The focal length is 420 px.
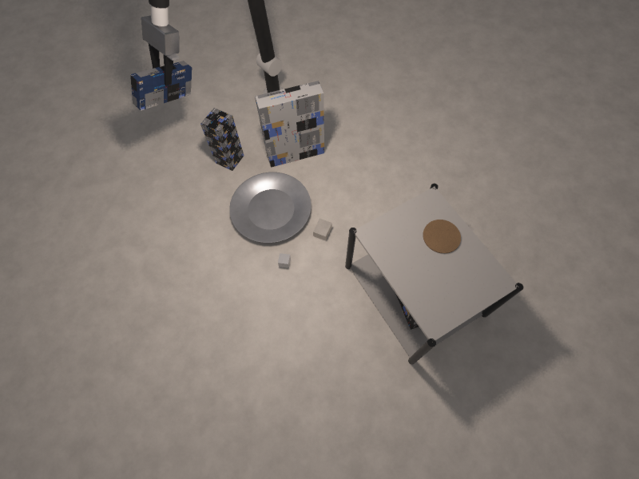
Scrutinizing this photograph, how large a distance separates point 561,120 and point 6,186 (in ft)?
6.494

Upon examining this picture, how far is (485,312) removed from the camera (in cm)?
118.3

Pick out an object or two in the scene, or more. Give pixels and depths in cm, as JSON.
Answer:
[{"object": "plate", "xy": [270, 207], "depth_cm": 137.5}, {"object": "cube", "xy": [283, 260], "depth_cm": 126.1}, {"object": "box", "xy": [223, 138], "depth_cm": 129.8}, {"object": "block", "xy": [322, 229], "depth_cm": 130.6}]

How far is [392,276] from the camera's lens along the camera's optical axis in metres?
1.009

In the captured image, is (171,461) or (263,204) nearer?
(171,461)

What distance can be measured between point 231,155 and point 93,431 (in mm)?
892

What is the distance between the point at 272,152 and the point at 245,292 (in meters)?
0.471

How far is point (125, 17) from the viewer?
180.1 cm

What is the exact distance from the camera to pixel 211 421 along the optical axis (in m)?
1.099

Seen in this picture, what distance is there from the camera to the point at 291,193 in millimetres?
1393

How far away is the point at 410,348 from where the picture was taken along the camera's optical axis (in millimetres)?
1165

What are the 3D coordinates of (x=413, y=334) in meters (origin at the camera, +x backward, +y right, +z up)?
(-1.181, 0.267, -0.271)

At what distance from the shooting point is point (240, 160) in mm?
1460

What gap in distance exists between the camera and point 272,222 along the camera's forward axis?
1.350 metres

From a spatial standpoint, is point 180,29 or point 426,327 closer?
point 426,327

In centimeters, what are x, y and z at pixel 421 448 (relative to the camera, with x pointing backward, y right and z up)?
(-106.5, 26.1, -53.5)

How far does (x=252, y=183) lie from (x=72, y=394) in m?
0.804

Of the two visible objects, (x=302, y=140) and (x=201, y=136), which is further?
(x=201, y=136)
